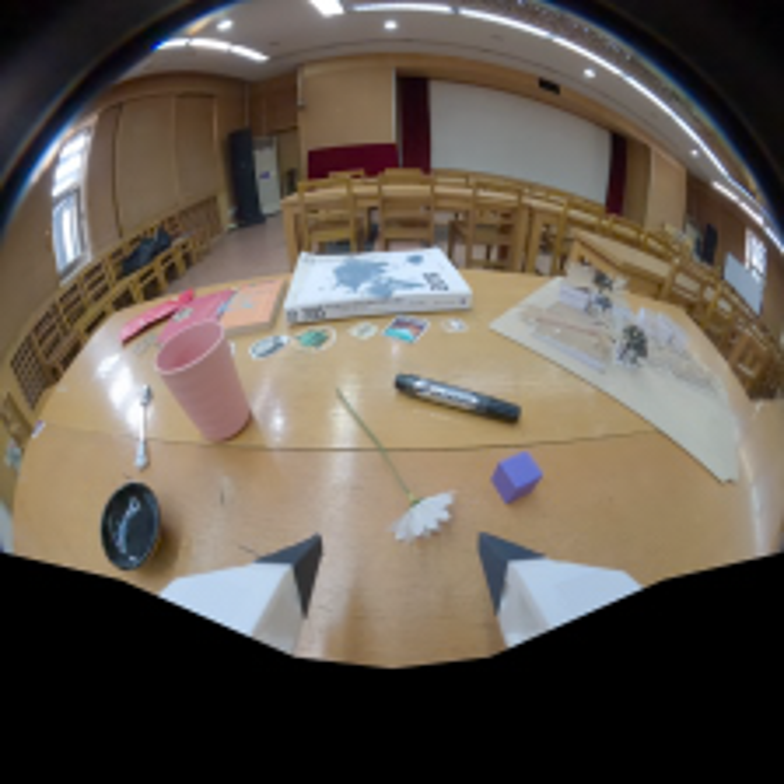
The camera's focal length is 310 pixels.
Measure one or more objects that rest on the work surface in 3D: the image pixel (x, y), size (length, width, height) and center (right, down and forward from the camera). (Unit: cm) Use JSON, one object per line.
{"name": "white flower", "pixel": [425, 516], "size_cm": [6.2, 2.7, 2.8], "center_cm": [3.2, 9.4, 21.8]}
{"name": "purple cube", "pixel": [516, 477], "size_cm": [3.2, 2.9, 3.0], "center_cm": [10.4, 7.4, 23.5]}
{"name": "black marker", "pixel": [418, 386], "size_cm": [13.2, 1.9, 2.0], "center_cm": [6.5, 0.9, 31.0]}

